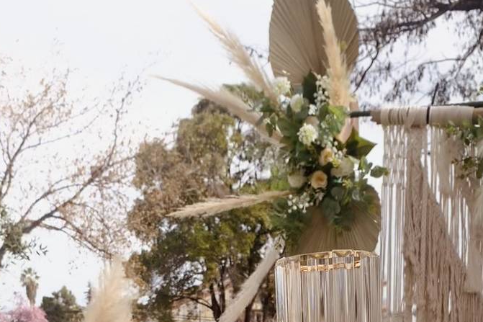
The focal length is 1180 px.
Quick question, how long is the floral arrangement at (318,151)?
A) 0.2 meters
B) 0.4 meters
B
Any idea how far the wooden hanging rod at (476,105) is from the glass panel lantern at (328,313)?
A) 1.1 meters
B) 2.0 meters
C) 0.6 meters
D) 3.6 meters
A
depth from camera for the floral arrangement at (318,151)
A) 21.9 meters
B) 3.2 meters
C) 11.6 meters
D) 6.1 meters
B
